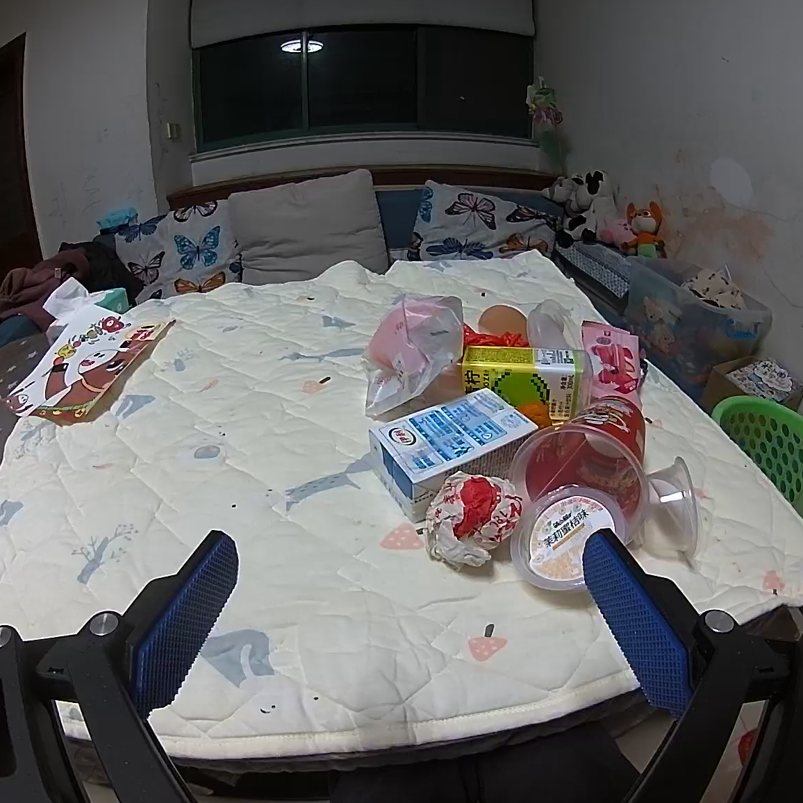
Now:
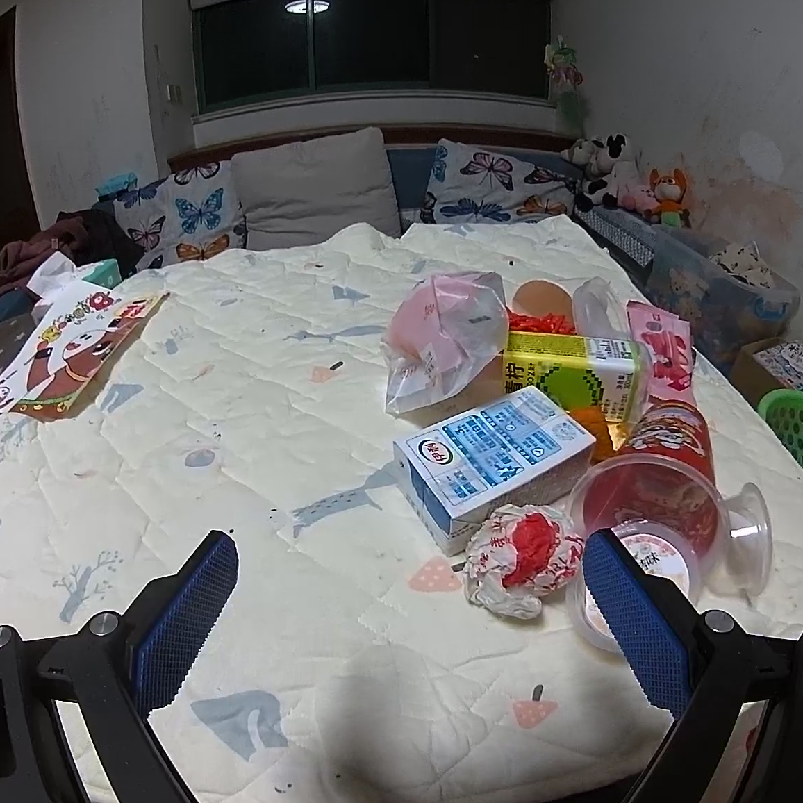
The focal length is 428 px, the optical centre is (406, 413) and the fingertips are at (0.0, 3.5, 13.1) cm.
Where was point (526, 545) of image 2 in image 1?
[471, 499]
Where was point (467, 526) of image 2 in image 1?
[427, 493]
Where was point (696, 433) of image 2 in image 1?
[624, 417]
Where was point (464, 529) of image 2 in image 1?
[424, 495]
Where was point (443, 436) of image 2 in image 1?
[409, 425]
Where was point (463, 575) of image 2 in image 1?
[425, 534]
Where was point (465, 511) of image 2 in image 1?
[424, 478]
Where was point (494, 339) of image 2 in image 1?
[451, 347]
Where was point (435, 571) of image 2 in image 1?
[403, 533]
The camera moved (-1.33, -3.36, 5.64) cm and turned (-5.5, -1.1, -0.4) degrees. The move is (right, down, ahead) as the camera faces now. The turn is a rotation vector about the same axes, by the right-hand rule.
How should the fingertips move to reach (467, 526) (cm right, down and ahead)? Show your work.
In image 1: (427, 493)
Lens distortion: small
Corrected for the turn = (427, 493) rotated by (5.5, 1.1, 0.4) degrees = (435, 451)
Disparity in y = 451 - 526 = -75 px
Pixels from centre = 451 - 413 = 38 px
Depth = (focal length · move down - pixels from centre · move ahead) / disparity = (428 · (-3.36) - 38 · 5.64) / (-75) = (-1438.08 - 214.32) / (-75) = -1652.4 / (-75) = 22.0 cm
Right of the camera ≈ 3.3 cm
Down from the camera ≈ 6.0 cm
From the fingertips = (right, down, depth) - fingertips = (3.3, 6.0, 22.0) - (0.0, 3.5, 13.1) = (3.3, 2.5, 8.9) cm
Between the fingers? no
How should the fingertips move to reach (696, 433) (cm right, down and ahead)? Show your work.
In image 1: (624, 417)
Lens distortion: too large to triangulate
Depth by eye ≈ 20.7 cm
Right of the camera ≈ 16.8 cm
Down from the camera ≈ 1.2 cm
From the fingertips = (right, down, depth) - fingertips = (16.8, 1.2, 20.7) - (0.0, 3.5, 13.1) = (16.8, -2.3, 7.6) cm
Between the fingers? no
